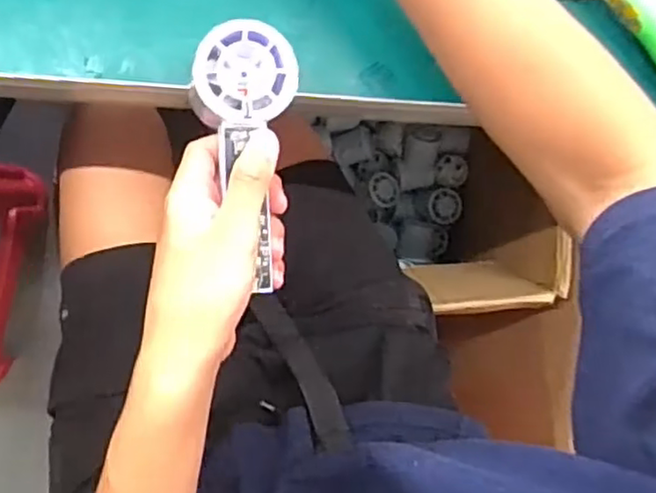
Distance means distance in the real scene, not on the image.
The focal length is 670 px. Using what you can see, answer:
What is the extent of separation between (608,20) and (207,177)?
293mm

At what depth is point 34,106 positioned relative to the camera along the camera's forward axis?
3.261 feet

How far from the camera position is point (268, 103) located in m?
0.361

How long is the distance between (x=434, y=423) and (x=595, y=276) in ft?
0.912

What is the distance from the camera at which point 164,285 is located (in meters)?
0.345

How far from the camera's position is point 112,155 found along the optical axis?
2.055 feet

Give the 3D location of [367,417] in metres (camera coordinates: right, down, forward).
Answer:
(0.026, 0.134, 0.567)

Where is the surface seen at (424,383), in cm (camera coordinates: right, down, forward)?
(7.6, 11.1, 59.6)

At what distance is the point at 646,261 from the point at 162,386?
229 millimetres

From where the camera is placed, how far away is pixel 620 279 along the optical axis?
31.5cm

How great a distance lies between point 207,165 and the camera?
0.377m

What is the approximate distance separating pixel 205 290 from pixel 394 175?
78.5 cm

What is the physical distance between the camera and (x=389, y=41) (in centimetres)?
42.6

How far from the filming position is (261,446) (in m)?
0.523

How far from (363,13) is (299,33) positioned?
0.142ft

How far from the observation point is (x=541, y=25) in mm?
366

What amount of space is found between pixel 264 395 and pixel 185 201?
26.6 cm

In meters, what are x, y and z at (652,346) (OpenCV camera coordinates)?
(0.125, 0.037, 0.290)
